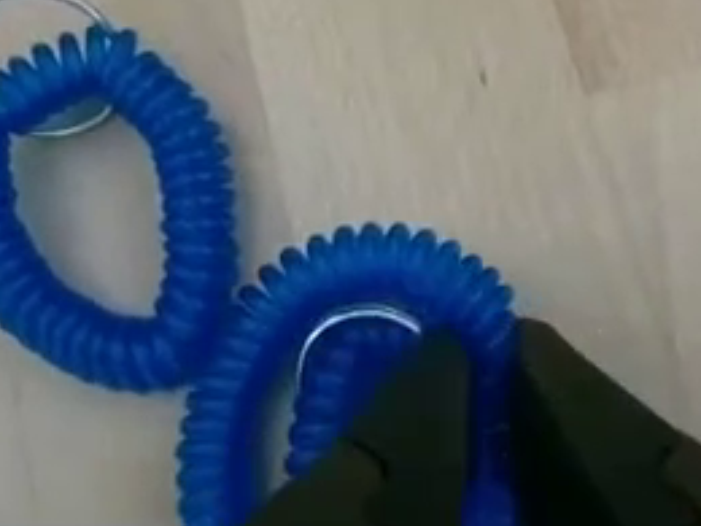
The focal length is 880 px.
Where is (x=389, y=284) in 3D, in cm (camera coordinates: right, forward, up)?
(0.5, 11.4, -0.3)

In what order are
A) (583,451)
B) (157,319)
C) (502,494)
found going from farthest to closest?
1. (157,319)
2. (502,494)
3. (583,451)

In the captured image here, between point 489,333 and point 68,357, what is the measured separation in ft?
0.195

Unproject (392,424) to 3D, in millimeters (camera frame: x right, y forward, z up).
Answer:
(4, 77, -14)

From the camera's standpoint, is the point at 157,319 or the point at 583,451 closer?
the point at 583,451

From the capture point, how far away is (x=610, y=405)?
81mm

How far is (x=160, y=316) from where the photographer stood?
0.407 feet

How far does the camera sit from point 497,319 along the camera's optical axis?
10.8 centimetres

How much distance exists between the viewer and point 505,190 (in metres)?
0.124

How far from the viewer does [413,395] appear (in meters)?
0.083

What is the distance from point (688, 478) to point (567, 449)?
11 millimetres

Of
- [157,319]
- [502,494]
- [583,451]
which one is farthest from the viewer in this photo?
[157,319]

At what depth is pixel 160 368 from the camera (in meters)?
0.122

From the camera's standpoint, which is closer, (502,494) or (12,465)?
(502,494)

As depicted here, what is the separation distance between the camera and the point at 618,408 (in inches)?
3.16

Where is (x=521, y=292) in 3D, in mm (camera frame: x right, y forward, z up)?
(24, 121, -4)

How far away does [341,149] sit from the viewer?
13.0cm

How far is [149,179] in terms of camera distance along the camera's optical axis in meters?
0.135

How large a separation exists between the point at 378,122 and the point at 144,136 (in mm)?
35

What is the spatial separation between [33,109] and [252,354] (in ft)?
0.169

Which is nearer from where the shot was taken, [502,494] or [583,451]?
[583,451]

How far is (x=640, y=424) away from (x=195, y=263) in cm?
6.9

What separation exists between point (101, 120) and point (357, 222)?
4.4cm
